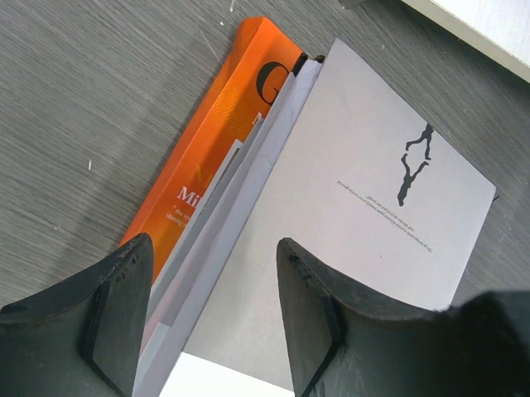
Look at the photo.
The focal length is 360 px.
Prompt: If the white book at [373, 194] were slid straight up to the top edge of the photo, would it still be in the right half?
(1) no
(2) yes
Response: 2

Prompt: Scanning the photo from left to right, which object comes up first: the white book or the orange paperback?
(1) the white book
(2) the orange paperback
Response: 2

Prompt: Suppose the image is a map with north at the bottom. Is the orange paperback north of the white book?
(1) yes
(2) no
Response: 2

